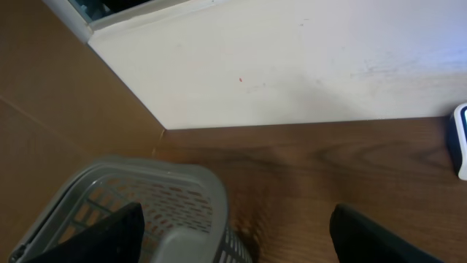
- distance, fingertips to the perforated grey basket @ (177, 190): 273 millimetres.
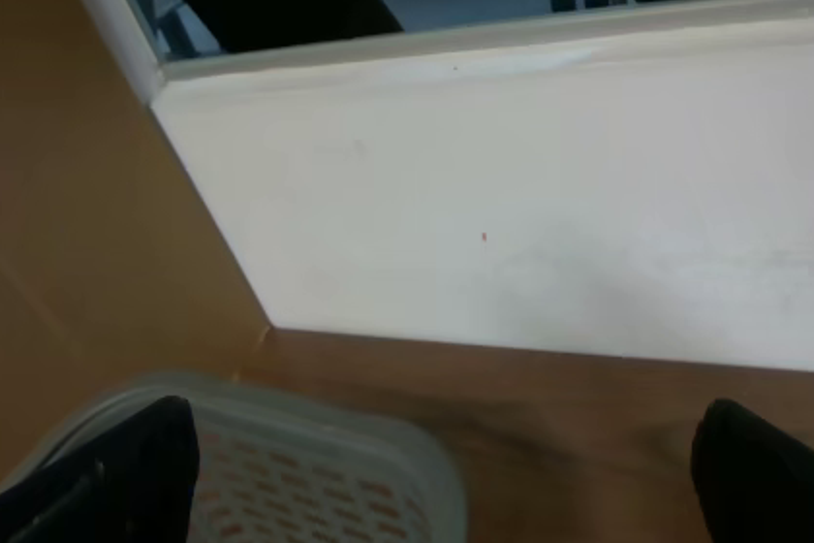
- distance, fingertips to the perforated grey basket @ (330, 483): 345 millimetres.
